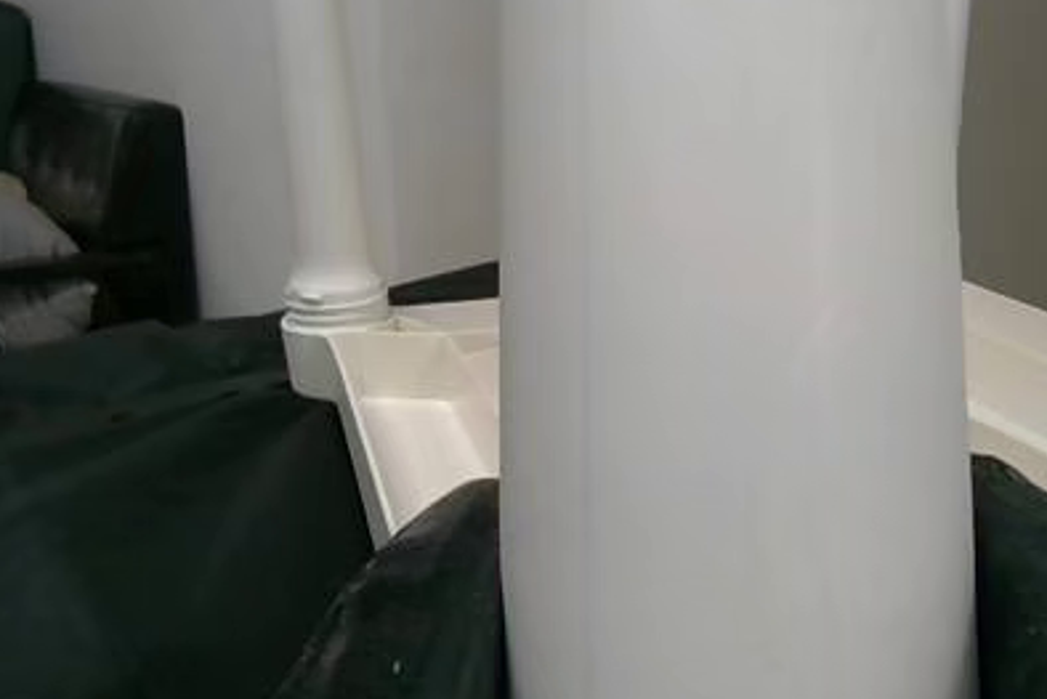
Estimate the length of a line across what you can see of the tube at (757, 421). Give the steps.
Real size ≈ 3.3 cm
Edge pixels: (503, 423), (965, 421)
Size in the image = sqrt((965 - 503)^2 + (423 - 421)^2) = 462 px
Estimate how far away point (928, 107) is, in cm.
7.4
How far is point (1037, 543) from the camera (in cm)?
7.1
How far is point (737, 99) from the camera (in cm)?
6.9
